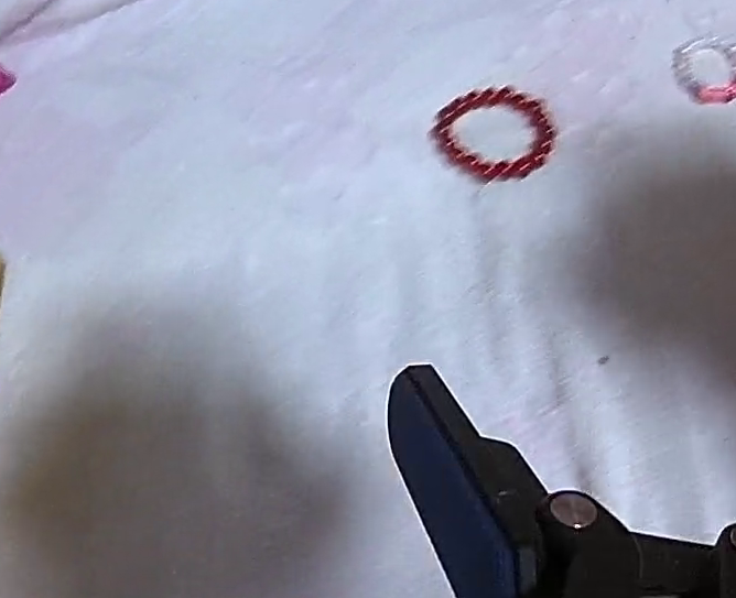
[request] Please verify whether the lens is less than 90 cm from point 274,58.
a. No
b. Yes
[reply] b. Yes
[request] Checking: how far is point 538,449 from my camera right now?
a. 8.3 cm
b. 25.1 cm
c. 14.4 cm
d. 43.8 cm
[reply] b. 25.1 cm
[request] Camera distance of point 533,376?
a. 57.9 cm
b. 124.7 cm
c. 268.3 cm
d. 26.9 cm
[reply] d. 26.9 cm
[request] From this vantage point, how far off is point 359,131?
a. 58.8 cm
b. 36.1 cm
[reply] b. 36.1 cm
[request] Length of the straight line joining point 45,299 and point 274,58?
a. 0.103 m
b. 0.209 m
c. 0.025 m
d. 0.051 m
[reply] b. 0.209 m
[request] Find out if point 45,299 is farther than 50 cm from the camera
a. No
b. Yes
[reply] a. No
